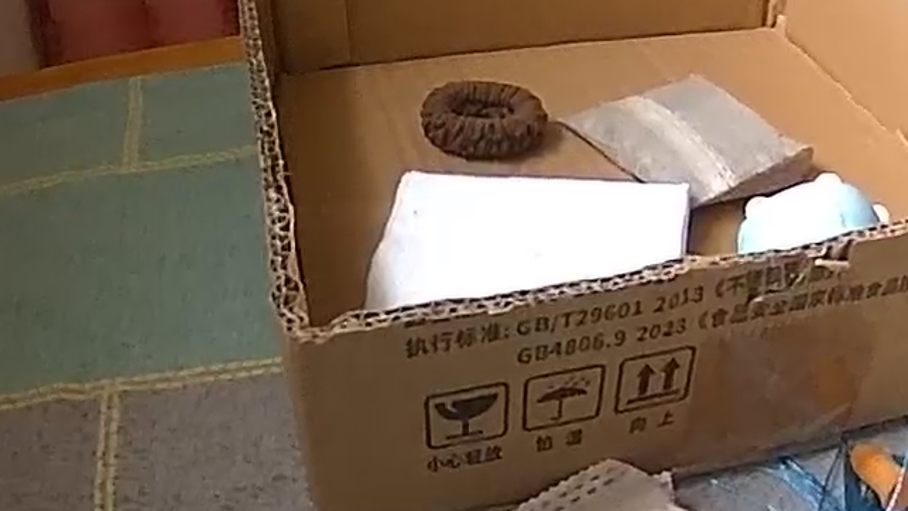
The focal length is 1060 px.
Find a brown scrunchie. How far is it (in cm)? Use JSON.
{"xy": [468, 116], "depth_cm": 37.8}
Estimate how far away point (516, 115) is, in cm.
38.0
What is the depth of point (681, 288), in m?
0.23
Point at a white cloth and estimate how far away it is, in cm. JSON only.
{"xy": [461, 237], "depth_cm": 32.7}
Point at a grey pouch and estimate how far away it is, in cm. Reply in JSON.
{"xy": [696, 136], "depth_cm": 34.8}
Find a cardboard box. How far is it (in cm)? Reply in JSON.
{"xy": [712, 359], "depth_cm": 24.9}
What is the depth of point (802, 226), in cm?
27.9
